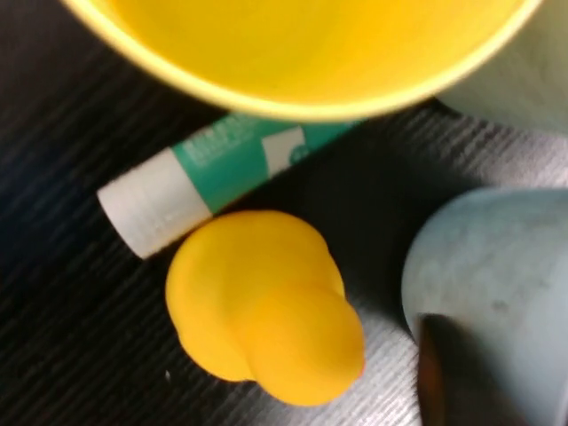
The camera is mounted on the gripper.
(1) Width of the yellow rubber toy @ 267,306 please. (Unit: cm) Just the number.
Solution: 4.3
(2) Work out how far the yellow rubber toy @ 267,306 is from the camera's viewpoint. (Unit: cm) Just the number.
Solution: 12.0
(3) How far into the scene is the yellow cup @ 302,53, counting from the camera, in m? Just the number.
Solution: 0.139
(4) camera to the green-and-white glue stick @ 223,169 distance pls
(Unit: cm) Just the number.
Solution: 12.9
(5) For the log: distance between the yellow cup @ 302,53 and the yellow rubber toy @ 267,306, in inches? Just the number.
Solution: 2.6
